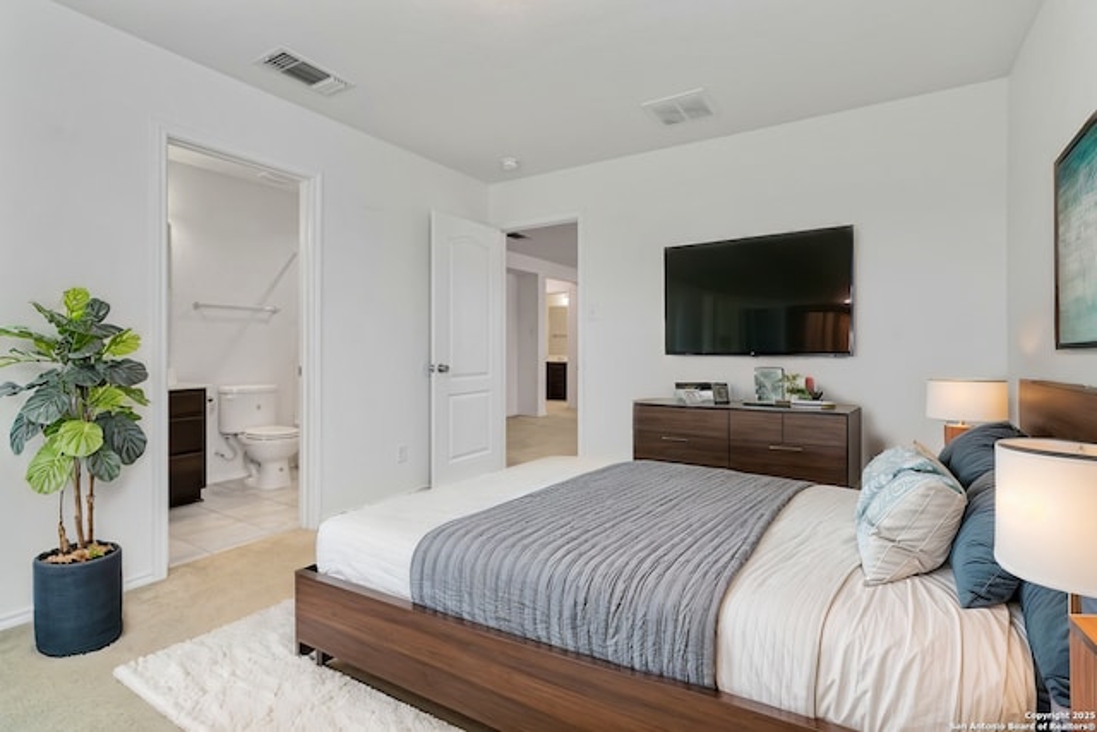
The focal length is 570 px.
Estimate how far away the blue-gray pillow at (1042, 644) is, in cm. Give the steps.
Edges: (1042, 587), (1052, 705)
True span ≈ 21.1 cm
Apparent span = √((1052 − 1042)² + (705 − 587)²) = 118 px
Distance = focal length × true span ÷ apparent span = 570 × 21.1 ÷ 118 = 101.9 cm
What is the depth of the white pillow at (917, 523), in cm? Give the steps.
Edges: (913, 443), (913, 576)
True span ≈ 31.5 cm
Apparent span = 576 − 443 = 133 px
Distance = focal length × true span ÷ apparent span = 570 × 31.5 ÷ 133 = 135.0 cm
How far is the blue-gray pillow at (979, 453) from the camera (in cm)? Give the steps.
Edges: (951, 474), (1009, 423)
True span ≈ 25.9 cm
Apparent span = √((1009 − 951)² + (474 − 423)²) = 77 px
Distance = focal length × true span ÷ apparent span = 570 × 25.9 ÷ 77 = 191.7 cm
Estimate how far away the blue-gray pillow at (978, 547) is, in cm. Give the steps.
Edges: (974, 480), (1005, 604)
True span ≈ 27.1 cm
Apparent span = √((1005 − 974)² + (604 − 480)²) = 128 px
Distance = focal length × true span ÷ apparent span = 570 × 27.1 ÷ 128 = 120.7 cm
